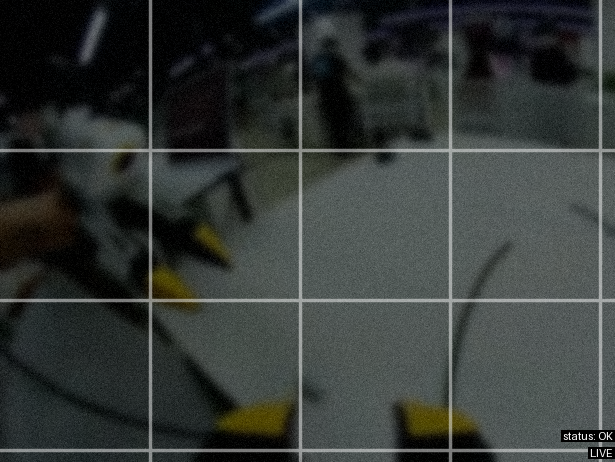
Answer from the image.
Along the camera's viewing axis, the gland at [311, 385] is 31.4 cm out.
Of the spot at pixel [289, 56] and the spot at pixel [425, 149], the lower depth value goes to the spot at pixel [425, 149].
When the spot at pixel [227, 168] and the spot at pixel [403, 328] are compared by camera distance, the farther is the spot at pixel [227, 168].
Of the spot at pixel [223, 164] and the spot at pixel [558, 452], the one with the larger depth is the spot at pixel [223, 164].
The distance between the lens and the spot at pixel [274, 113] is 475.6 cm.
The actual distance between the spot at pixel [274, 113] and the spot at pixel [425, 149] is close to 416.5 cm.
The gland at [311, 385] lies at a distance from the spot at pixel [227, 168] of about 53.0 cm.
